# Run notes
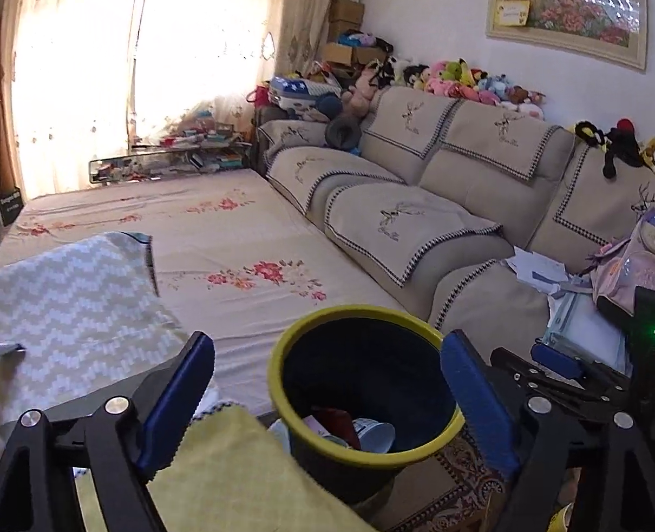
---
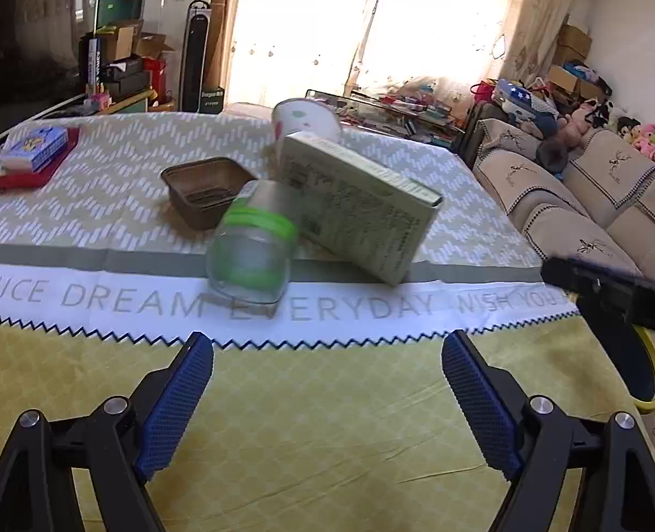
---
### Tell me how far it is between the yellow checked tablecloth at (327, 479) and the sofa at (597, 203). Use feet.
7.1 ft

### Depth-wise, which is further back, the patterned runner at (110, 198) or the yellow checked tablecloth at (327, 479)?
the patterned runner

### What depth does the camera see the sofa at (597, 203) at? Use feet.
4.9 ft

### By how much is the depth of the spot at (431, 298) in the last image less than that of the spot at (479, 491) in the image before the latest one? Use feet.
1.7 ft

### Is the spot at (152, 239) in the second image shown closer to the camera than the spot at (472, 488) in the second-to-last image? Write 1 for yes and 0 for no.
1

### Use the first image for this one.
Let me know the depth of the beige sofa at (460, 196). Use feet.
5.0 ft

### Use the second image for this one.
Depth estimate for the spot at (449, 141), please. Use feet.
7.8 ft

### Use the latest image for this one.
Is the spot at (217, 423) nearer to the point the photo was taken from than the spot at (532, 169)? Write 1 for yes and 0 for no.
1

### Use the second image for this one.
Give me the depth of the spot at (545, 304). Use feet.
0.9 ft

